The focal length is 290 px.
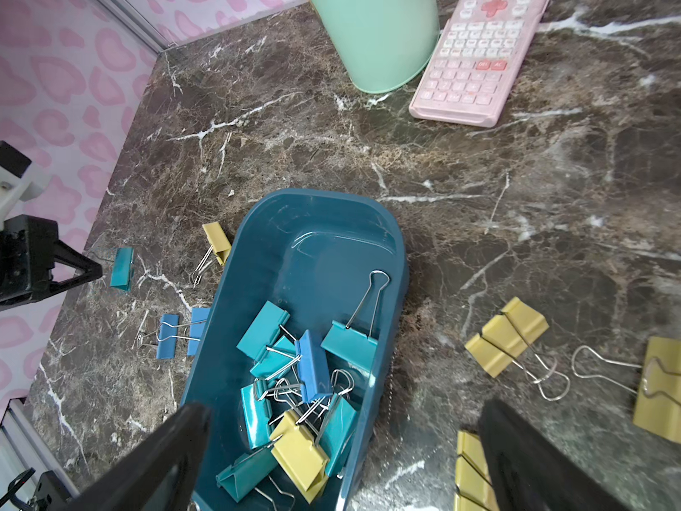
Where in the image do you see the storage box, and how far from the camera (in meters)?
(313, 230), 0.304 meters

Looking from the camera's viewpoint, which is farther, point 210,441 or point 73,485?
point 73,485

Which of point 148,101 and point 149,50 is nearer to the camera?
point 148,101

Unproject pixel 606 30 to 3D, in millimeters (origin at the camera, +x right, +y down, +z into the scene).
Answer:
(214, -169, 231)

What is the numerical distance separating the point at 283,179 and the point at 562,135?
27.7cm

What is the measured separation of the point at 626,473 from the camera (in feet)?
0.552

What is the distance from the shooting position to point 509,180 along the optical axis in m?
0.237

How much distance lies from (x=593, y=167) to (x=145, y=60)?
82.7cm

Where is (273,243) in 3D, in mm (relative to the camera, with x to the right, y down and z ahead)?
(-70, -12, 300)

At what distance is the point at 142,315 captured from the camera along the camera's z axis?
41.5cm

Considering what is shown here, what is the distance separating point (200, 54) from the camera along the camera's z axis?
535 millimetres

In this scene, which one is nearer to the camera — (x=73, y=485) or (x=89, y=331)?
(x=73, y=485)

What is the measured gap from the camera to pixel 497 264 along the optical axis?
0.225 meters

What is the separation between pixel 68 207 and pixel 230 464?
0.601 metres

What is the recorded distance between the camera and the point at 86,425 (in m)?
0.410

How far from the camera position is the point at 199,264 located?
38.5 centimetres

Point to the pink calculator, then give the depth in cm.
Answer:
(477, 53), 25.9 cm

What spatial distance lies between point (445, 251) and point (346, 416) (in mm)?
150

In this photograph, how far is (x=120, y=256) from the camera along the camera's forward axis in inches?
18.65
